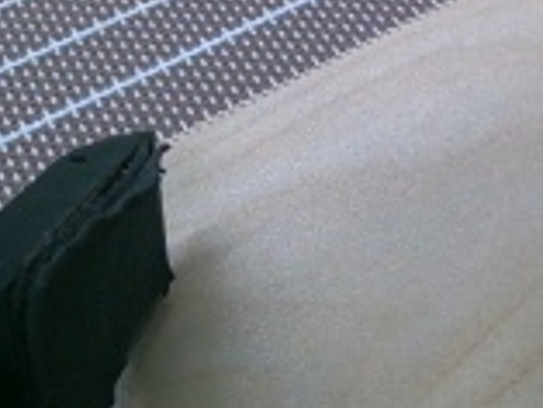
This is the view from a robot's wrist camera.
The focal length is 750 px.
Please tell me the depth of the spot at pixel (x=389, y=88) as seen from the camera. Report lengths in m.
Around 0.12 m.
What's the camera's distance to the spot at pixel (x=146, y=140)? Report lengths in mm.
The depth is 92 mm.
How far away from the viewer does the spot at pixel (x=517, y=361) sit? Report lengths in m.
The spot at pixel (x=517, y=361) sits about 0.10 m away.
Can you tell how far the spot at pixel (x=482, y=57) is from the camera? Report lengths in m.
The camera is 0.12 m from the spot at pixel (x=482, y=57).
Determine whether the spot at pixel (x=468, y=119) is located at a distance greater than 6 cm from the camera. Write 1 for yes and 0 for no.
1
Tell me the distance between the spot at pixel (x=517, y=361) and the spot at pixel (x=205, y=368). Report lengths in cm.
Estimated: 4 cm.
